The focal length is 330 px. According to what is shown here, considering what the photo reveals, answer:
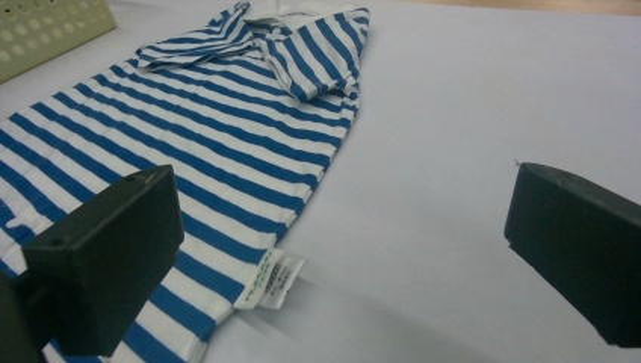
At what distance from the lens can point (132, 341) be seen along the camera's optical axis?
5.61 inches

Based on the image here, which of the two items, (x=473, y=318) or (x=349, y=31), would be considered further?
(x=349, y=31)

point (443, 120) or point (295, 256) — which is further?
point (443, 120)

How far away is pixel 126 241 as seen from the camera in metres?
0.06

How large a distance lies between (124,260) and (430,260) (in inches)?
5.16

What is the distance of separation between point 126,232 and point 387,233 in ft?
0.43

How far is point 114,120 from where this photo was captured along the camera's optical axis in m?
0.27

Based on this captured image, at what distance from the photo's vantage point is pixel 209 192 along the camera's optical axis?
0.655 feet

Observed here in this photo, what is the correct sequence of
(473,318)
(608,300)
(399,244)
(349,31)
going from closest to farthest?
(608,300) < (473,318) < (399,244) < (349,31)

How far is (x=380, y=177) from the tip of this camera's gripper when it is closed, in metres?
0.09

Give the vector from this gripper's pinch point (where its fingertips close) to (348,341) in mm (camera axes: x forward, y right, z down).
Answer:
(22, 3, 59)

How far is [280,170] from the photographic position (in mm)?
207

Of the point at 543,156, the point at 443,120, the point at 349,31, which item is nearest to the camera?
the point at 543,156

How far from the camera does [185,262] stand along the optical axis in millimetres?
168

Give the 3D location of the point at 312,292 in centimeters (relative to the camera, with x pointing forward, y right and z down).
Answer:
(15.1, -0.4, 5.1)

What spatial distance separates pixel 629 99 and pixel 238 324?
0.28 meters

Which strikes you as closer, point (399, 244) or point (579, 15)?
point (399, 244)

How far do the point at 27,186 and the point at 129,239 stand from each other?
0.23 meters

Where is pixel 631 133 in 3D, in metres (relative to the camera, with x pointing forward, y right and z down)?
(0.196, 0.187, -0.028)

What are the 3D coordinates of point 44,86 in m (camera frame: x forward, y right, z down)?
(0.334, -0.282, -0.097)

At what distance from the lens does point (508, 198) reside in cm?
17.4

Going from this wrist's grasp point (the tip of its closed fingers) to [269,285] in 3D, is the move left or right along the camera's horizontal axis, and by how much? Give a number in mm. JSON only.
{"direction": "left", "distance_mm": 31}

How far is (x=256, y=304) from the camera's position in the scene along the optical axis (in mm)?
142

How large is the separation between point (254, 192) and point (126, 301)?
0.13 meters

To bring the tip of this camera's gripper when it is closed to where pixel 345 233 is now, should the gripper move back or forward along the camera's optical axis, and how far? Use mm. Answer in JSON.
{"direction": "forward", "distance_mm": 59}

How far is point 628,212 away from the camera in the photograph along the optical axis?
0.204 feet

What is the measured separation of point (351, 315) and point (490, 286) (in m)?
0.06
